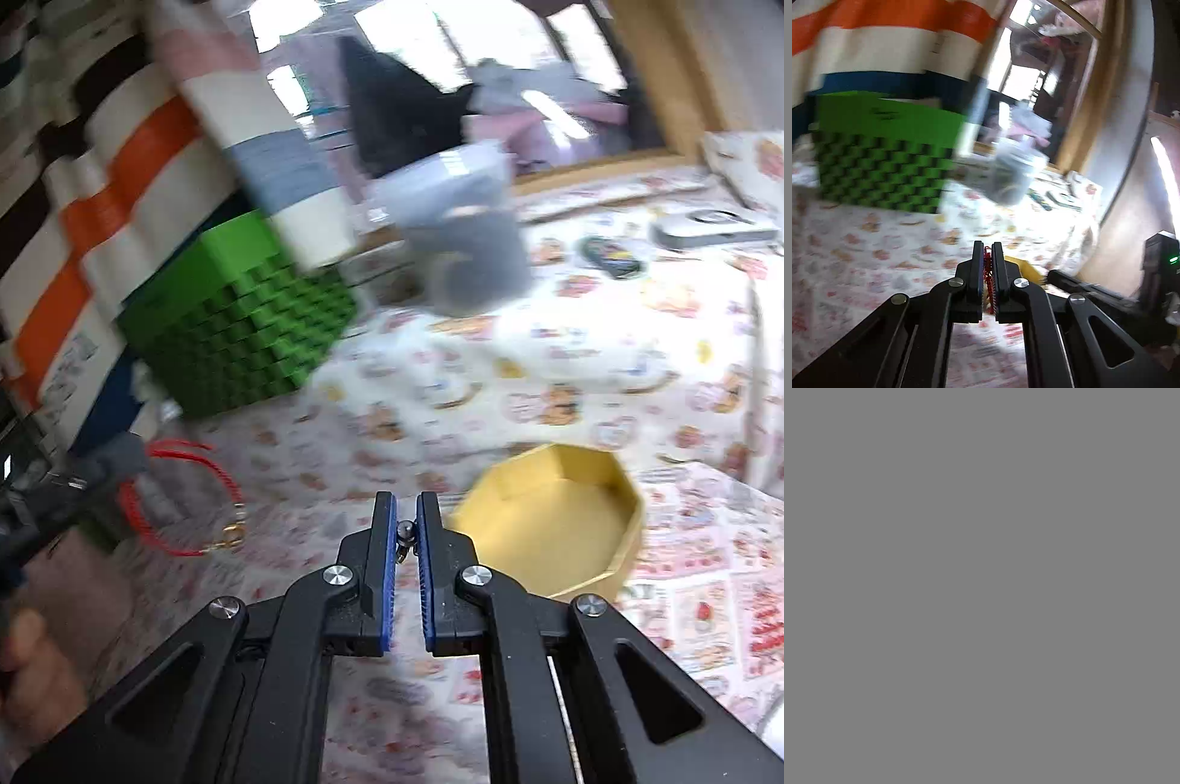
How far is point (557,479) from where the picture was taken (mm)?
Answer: Its depth is about 257 mm.
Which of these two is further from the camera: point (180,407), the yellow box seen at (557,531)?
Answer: It would be point (180,407).
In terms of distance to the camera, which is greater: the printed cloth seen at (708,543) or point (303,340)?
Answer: Point (303,340) is the farther one.
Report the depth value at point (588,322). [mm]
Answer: The camera is 184 mm from point (588,322).
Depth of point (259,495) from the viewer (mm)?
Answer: Somewhere near 415 mm.
